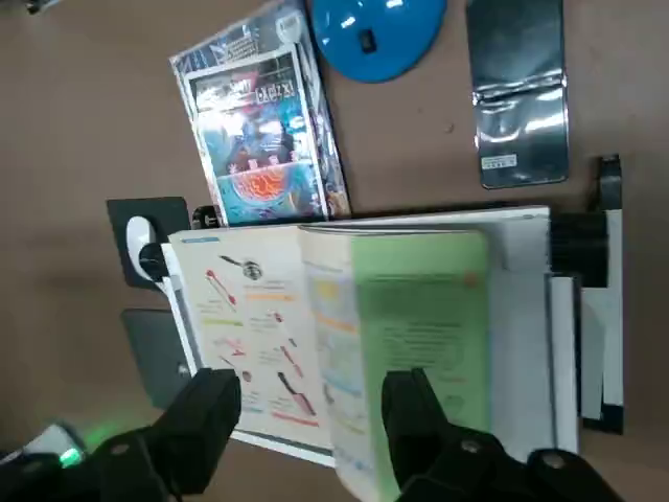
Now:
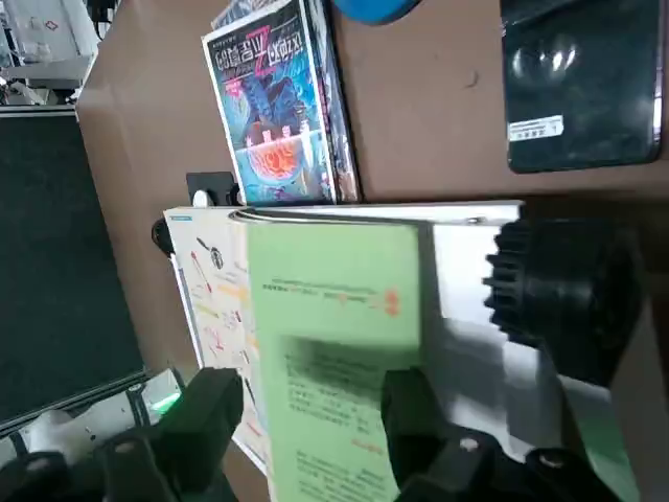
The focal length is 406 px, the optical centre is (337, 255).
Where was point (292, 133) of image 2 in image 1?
[279, 161]
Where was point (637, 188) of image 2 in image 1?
[558, 196]
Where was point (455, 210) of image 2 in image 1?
[508, 213]
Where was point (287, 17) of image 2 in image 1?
[278, 67]
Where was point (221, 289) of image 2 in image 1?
[254, 298]
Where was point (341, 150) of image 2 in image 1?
[332, 175]
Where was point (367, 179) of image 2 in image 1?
[355, 197]
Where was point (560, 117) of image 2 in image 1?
[515, 155]
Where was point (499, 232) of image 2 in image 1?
[548, 221]
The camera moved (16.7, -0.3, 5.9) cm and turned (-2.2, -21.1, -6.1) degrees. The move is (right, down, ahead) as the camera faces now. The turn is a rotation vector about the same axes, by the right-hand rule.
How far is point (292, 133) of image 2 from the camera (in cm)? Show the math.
Match in image 1: (279, 161)
Lens distortion: small
Corrected for the turn = (279, 161) rotated by (2.2, 21.1, 6.1) degrees = (442, 145)
Parallax in x = 442 − 292 = 150 px
Pixels from centre = 442 − 337 = 105 px
Depth = (focal length × move right − pixels from centre × move ahead) ÷ parallax = (406 × 16.7 − 105 × 5.9) ÷ 150 = (6780.2 − 619.5) ÷ 150 = 6160.7 ÷ 150 = 41.1 cm
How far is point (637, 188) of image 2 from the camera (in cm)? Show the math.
Match in image 1: (558, 196)
Lens distortion: small
Corrected for the turn = (558, 196) rotated by (2.2, 21.1, 6.1) degrees = (827, 198)
Parallax in x = 827 − 637 = 190 px
Pixels from centre = 827 − 337 = 490 px
Depth = (focal length × move right − pixels from centre × move ahead) ÷ parallax = (406 × 16.7 − 490 × 5.9) ÷ 190 = (6780.2 − 2891) ÷ 190 = 3889.2 ÷ 190 = 20.5 cm
